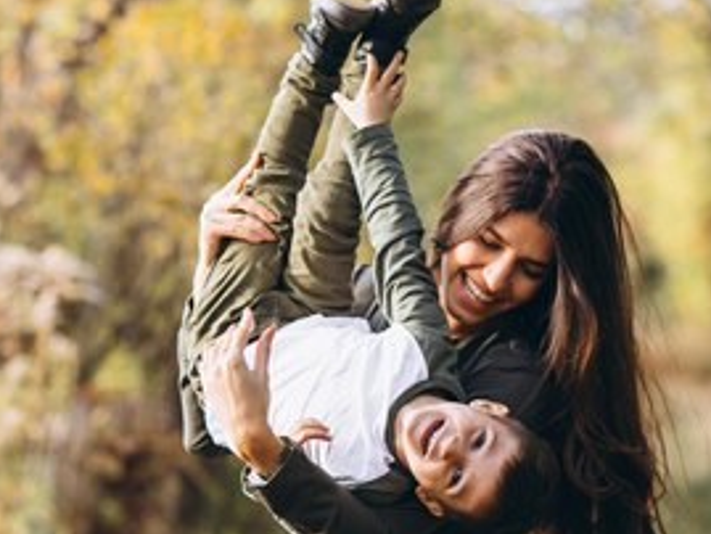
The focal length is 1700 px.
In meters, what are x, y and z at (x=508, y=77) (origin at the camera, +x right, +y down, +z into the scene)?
(1.28, -1.58, 14.55)

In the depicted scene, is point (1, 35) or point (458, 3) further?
point (458, 3)

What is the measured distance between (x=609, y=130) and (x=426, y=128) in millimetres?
16864

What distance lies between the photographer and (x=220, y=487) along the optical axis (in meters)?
10.0

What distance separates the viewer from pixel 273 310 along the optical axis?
9.44ft

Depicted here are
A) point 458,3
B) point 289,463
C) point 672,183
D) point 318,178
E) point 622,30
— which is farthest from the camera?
point 672,183

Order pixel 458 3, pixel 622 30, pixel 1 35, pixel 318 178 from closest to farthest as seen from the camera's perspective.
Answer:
1. pixel 318 178
2. pixel 1 35
3. pixel 458 3
4. pixel 622 30

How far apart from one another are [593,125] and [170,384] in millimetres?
19136

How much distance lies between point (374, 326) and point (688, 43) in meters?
15.4

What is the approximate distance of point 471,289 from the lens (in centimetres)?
295

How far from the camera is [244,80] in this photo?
9.34 metres

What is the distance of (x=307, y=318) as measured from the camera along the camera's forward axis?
285 centimetres

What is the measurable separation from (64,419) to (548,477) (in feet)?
19.9

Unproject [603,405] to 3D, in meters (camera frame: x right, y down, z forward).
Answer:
(0.42, 0.24, 2.94)

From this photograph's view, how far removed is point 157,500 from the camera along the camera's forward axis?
9.55 m

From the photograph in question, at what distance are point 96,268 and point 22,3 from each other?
141cm

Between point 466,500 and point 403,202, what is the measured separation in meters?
0.52

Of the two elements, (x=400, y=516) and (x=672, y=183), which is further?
(x=672, y=183)

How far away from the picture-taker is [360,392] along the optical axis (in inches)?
105

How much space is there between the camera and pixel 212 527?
398 inches

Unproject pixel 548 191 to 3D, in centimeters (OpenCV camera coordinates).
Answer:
(32, -12, 287)

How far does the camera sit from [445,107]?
12.9 meters

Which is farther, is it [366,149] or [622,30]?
[622,30]
